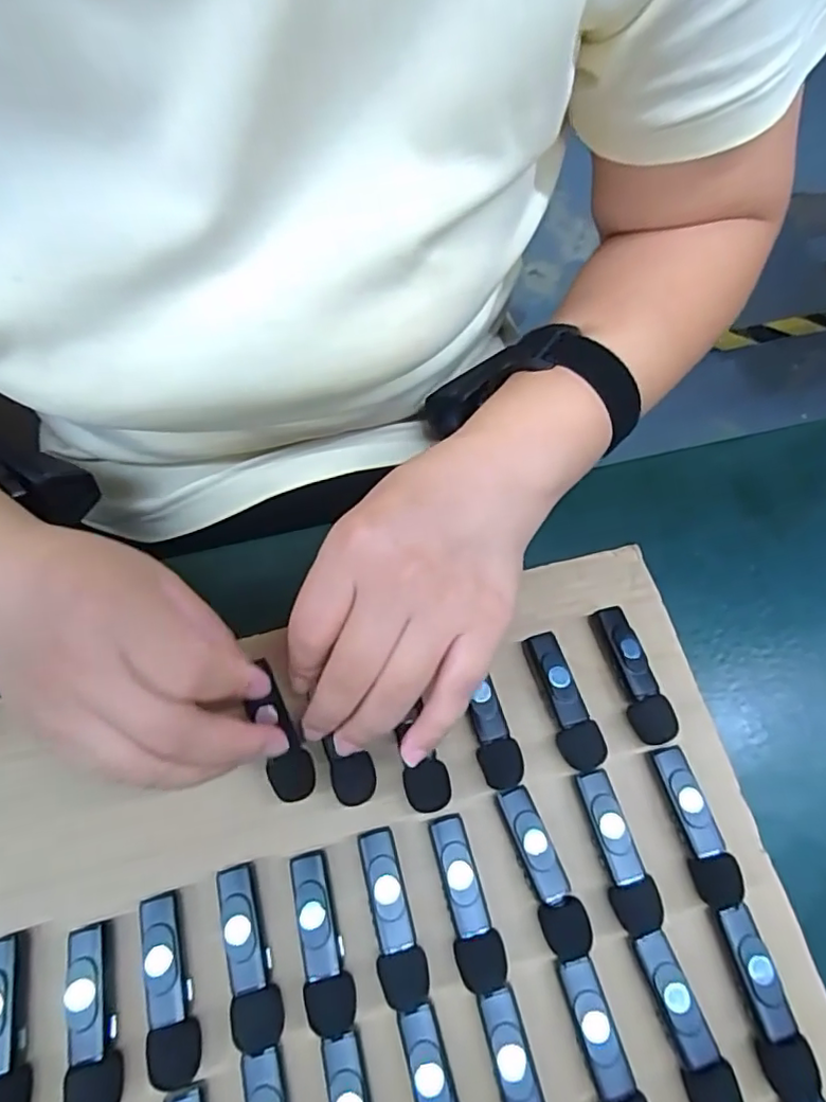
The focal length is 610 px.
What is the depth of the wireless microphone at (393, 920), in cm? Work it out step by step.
Edges: (373, 831), (410, 1014)
Actual size across the view: about 7.7 cm
Size in the image = sqrt((410 - 373)^2 + (1014 - 831)^2) = 187 px
Depth = focal length * actual size / size in the image = 610 * 7.7 / 187 = 25.1 cm
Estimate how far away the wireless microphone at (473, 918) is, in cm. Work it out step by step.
Edges: (440, 818), (490, 995)
Actual size across the view: about 7.7 cm
Size in the image = sqrt((490 - 440)^2 + (995 - 818)^2) = 184 px
Depth = focal length * actual size / size in the image = 610 * 7.7 / 184 = 25.5 cm
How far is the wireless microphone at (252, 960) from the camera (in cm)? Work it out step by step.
Edges: (242, 864), (261, 1054)
Actual size across the view: about 7.7 cm
Size in the image = sqrt((261 - 242)^2 + (1054 - 864)^2) = 191 px
Depth = focal length * actual size / size in the image = 610 * 7.7 / 191 = 24.6 cm
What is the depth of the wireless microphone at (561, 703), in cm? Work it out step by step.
Edges: (530, 637), (594, 771)
Actual size across the view: about 7.0 cm
Size in the image = sqrt((594 - 530)^2 + (771 - 637)^2) = 148 px
Depth = focal length * actual size / size in the image = 610 * 7.0 / 148 = 28.9 cm
